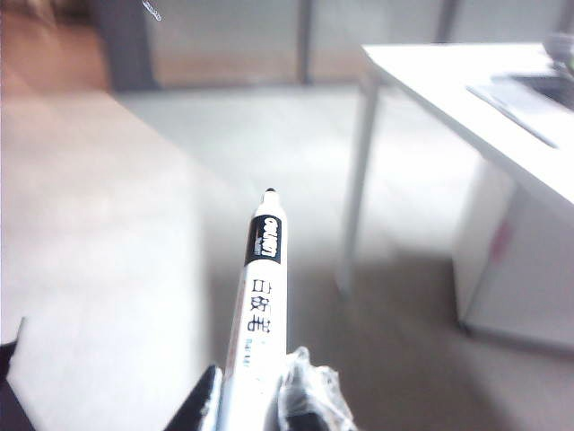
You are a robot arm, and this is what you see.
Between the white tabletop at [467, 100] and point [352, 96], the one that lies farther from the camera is point [352, 96].
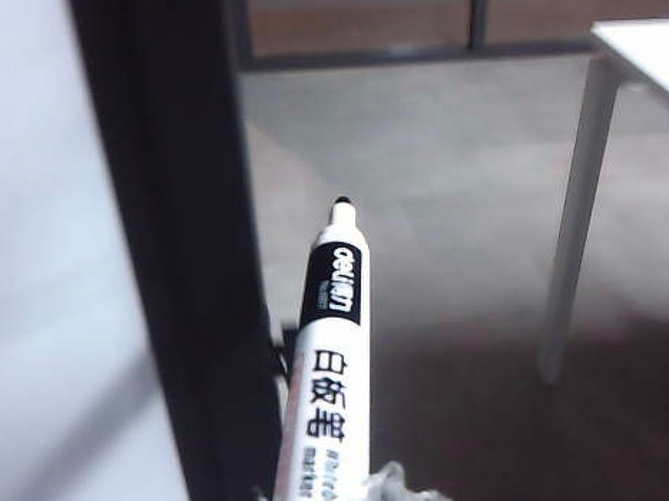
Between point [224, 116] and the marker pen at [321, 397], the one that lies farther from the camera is point [224, 116].
